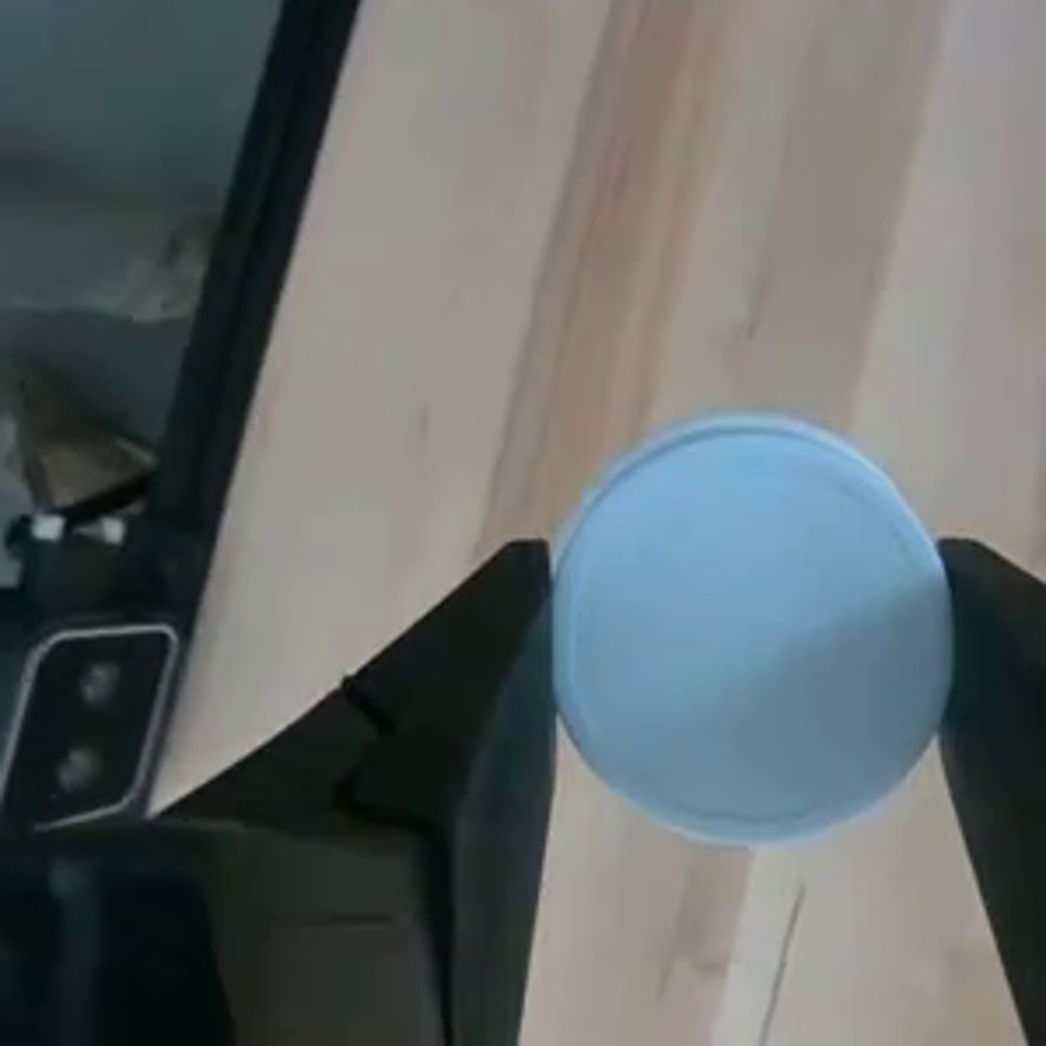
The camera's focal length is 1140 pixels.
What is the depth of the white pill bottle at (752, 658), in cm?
9.8
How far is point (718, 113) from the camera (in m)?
0.264
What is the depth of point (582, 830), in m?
0.251
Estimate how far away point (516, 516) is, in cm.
26.2
